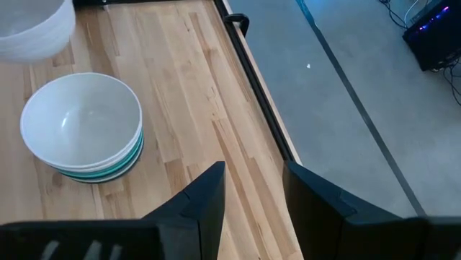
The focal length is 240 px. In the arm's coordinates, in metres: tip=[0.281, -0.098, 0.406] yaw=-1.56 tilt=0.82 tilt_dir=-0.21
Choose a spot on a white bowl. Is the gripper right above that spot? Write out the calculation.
White bowl: at (82, 115)
Where the gripper would land: (192, 225)
Offset right in the image ≈ -0.201 m
Offset up in the image ≈ 0.156 m
Image right, in the arm's axes = (cos(yaw), sin(yaw)) = (cos(-1.56), sin(-1.56)) = (0.011, -1.000)
Image up, in the arm's axes = (-sin(yaw), cos(yaw)) = (1.000, 0.011)
Move = offset right * image right + offset up * image up = -0.201 * (0.011, -1.000) + 0.156 * (1.000, 0.011) = (0.154, 0.203) m
Goal = tip + move = (0.281, -0.098) + (0.154, 0.203) = (0.435, 0.105) m
Length of the move = sqrt(0.154^2 + 0.203^2) = 0.255 m
Lined up (within 0.02 m)? 0.255 >= 0.02, so no
